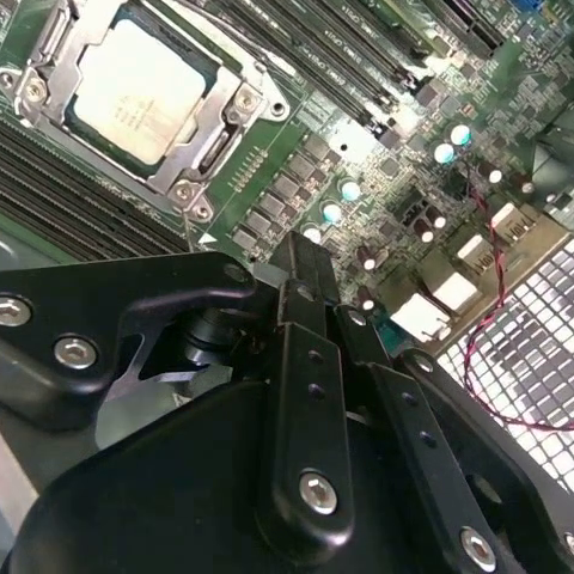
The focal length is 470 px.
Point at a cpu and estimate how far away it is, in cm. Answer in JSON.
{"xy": [141, 87], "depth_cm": 18.5}
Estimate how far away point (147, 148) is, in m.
0.20
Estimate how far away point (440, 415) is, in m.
0.10
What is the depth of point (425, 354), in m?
0.12
